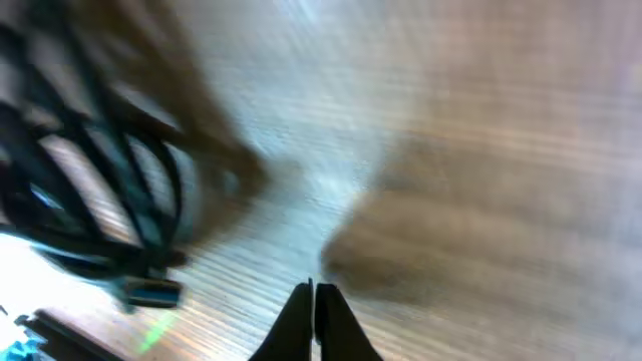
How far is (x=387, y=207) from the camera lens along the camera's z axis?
75 millimetres

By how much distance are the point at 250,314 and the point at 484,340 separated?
8.9cm

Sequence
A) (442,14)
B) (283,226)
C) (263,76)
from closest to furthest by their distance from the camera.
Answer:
(442,14) → (263,76) → (283,226)

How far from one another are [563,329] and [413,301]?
0.03m

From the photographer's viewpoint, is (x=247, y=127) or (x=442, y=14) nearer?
(x=442, y=14)

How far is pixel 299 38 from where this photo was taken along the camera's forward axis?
2.45 inches

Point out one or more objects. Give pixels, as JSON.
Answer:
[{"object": "plug", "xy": [151, 294]}]

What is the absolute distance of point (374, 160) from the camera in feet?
0.23

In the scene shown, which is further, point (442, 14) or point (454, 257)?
point (454, 257)

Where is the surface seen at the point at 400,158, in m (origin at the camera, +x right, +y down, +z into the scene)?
(0.017, -0.004, 0.067)

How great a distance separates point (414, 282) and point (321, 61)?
59mm

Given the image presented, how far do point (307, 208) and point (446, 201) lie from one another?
0.115 feet

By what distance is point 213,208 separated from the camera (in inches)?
4.19

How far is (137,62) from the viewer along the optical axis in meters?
0.09

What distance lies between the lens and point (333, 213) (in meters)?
0.08

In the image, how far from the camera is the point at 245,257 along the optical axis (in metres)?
0.11

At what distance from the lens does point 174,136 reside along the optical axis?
9.7cm

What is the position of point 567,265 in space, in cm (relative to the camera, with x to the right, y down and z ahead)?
(4.9, 1.7, 6.3)
